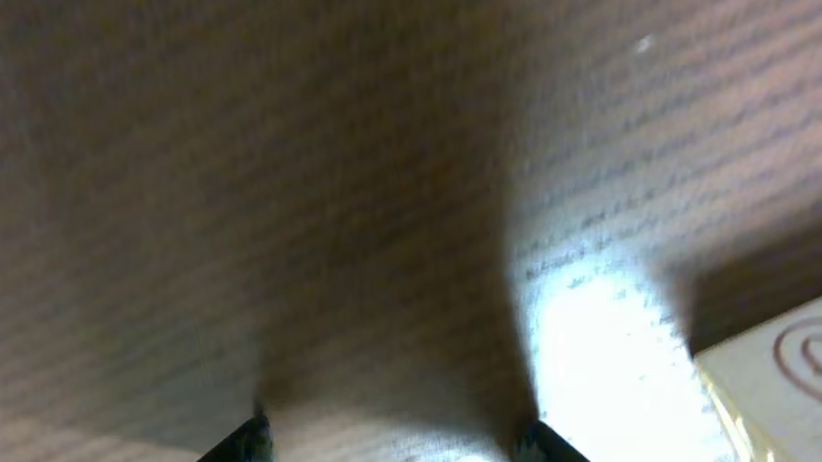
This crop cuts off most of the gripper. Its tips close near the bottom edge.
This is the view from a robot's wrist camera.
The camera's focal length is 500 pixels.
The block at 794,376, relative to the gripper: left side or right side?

Right.

